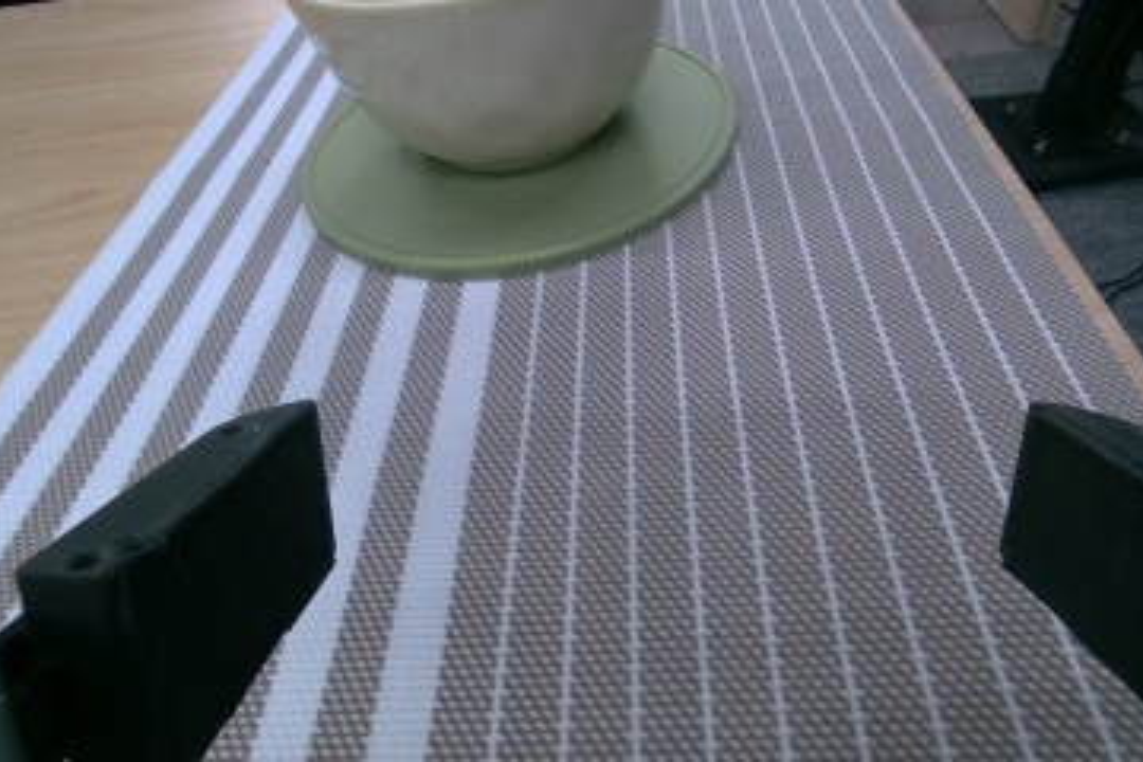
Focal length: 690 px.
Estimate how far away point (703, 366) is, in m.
0.173
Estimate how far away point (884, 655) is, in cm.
12.4
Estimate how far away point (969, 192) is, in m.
0.204
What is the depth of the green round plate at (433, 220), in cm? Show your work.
Real size ≈ 14.7 cm
Edge pixels: (309, 215), (736, 130)
Apparent size = √((736 − 309)² + (215 − 130)²) = 435 px
Depth = focal length × real size / apparent size = 690 × 14.7 / 435 = 23.3 cm
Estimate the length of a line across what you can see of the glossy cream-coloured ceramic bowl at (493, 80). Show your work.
Real size ≈ 8.8 cm
Edge pixels: (344, 85), (636, 85)
Apparent size = 636 − 344 = 292 px
